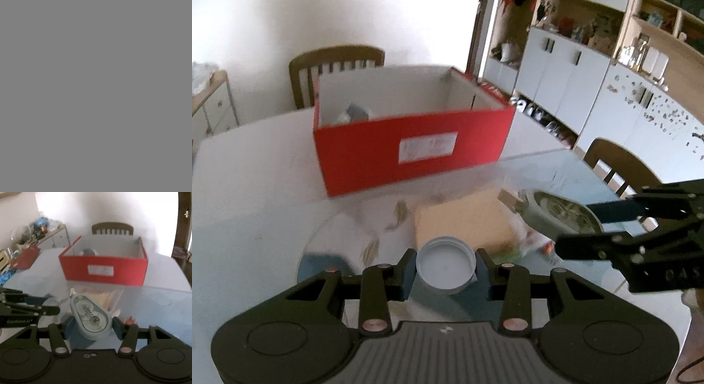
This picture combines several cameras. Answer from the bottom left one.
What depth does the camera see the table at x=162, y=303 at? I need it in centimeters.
It's roughly 28.7 cm from the lens.
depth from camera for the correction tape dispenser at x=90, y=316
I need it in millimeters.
143 mm, roughly.
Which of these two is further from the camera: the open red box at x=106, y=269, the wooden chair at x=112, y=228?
I'd go with the wooden chair.
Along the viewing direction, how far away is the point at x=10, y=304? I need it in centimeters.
I'd estimate 12.5 cm.
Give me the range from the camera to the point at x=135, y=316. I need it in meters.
The point at x=135, y=316 sits about 0.272 m away.
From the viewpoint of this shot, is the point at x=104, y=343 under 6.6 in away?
Nope
